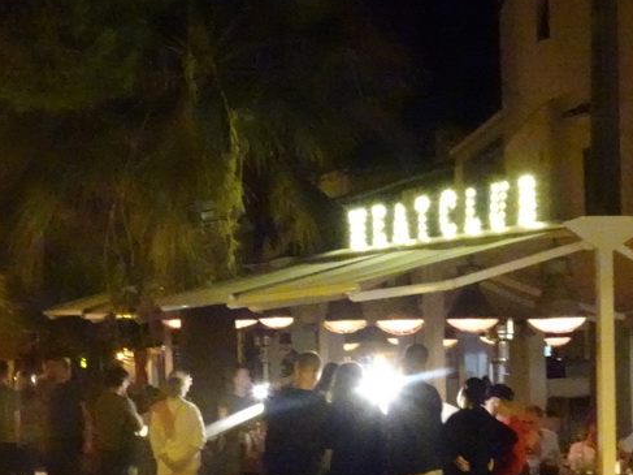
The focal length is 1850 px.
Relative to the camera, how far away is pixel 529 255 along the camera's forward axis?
14368mm

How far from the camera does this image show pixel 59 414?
19672mm

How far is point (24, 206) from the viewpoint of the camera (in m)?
21.7

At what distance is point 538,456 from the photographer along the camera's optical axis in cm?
1714

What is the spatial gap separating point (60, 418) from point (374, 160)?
41.8 ft

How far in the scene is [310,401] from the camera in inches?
492

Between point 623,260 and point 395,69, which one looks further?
point 395,69

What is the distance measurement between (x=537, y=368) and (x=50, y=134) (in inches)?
352

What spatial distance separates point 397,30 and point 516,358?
5.17 metres

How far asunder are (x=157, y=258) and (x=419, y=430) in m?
9.40

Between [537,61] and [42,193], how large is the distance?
923 centimetres

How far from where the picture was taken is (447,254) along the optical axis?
14.7m

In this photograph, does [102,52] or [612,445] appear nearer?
[612,445]

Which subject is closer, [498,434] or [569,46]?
[498,434]

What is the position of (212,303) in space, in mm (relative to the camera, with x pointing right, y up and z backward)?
(-999, -636, -17758)

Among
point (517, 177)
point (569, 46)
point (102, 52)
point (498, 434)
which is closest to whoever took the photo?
point (498, 434)

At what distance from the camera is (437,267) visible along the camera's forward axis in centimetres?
1519

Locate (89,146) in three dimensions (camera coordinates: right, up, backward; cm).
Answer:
(-264, 106, -2149)

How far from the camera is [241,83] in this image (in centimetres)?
2158

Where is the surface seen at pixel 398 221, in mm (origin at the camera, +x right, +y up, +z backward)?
(774, 146, -17611)

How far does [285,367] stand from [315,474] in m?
1.94

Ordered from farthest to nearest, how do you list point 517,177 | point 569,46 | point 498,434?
point 569,46, point 517,177, point 498,434

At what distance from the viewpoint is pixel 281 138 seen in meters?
21.8
